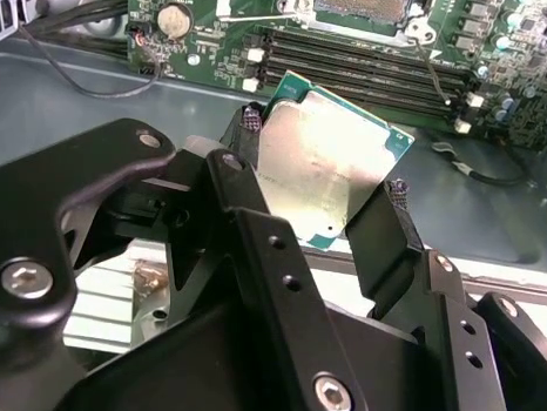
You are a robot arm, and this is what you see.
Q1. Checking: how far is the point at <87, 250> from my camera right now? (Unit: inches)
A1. Maybe 3.9 inches.

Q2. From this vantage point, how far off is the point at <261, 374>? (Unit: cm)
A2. Roughly 7.0 centimeters.

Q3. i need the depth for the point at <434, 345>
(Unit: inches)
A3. Estimated at 3.6 inches.

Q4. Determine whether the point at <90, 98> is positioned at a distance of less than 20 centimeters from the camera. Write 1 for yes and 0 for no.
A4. 0

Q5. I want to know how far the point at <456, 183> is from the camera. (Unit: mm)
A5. Looks like 289 millimeters.

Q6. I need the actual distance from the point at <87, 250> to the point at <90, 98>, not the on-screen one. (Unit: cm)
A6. About 20.7 centimeters apart.

